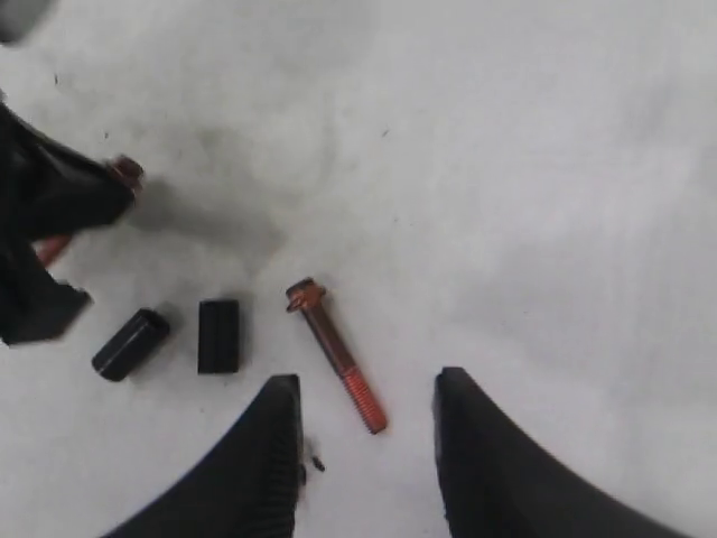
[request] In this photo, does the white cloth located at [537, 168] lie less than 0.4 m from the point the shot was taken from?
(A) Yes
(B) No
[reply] A
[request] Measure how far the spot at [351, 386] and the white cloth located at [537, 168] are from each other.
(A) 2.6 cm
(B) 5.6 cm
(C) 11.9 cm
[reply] C
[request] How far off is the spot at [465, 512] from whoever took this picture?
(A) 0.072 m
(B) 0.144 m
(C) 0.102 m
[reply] C
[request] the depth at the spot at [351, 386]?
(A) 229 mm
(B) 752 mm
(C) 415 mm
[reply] A
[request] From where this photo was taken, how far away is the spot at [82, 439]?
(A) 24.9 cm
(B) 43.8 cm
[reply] A
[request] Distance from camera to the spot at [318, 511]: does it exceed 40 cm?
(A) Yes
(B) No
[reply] B
